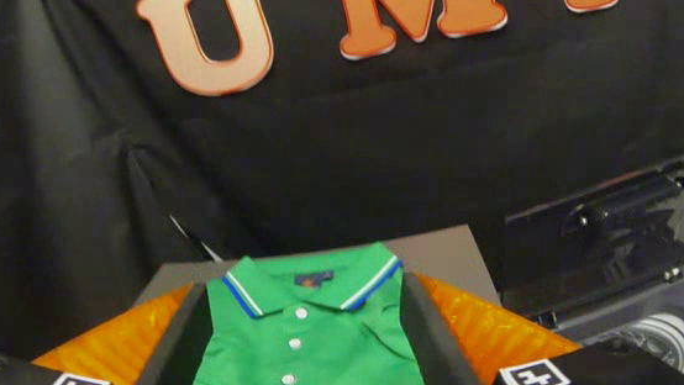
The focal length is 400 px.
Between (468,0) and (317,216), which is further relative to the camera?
(317,216)

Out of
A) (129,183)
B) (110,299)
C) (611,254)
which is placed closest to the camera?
(611,254)

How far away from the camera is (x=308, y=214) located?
1.126 metres

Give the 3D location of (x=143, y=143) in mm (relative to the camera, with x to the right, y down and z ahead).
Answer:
(-556, -143, 1036)

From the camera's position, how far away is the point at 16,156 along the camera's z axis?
690mm

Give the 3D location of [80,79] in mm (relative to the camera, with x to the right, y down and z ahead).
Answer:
(-693, -320, 873)

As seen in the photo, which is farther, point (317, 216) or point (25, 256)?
point (317, 216)

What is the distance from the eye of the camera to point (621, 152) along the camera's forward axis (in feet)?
2.928

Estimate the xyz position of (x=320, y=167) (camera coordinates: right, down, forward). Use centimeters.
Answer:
(-5.4, -7.2, 101.5)

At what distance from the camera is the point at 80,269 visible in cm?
83.6

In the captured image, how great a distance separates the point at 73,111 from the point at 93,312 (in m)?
0.599

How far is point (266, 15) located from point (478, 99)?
0.531 m

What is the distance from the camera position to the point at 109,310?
2.934ft

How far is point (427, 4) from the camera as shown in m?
0.761

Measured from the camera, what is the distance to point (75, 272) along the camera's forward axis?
81.9 centimetres

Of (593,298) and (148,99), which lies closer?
(593,298)

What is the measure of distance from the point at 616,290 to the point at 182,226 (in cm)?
113.5

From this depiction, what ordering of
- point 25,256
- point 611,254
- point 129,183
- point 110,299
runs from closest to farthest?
point 611,254 → point 25,256 → point 110,299 → point 129,183

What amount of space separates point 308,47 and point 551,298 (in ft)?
2.434

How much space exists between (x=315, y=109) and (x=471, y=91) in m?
0.365

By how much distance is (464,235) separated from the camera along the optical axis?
17.18 inches

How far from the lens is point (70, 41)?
2.698 ft

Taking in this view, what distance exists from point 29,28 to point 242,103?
0.614 m
